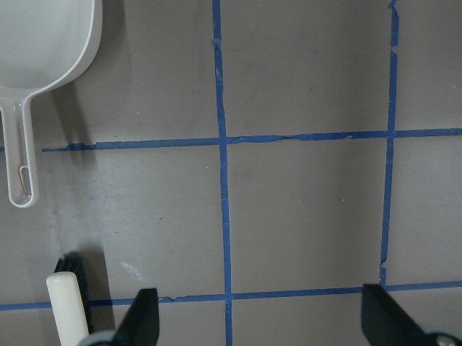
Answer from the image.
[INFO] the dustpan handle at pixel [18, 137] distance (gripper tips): 360 mm.
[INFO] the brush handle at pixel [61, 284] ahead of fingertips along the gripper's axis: 270 mm.
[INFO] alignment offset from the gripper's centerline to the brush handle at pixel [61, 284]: Left by 238 mm; down by 120 mm.
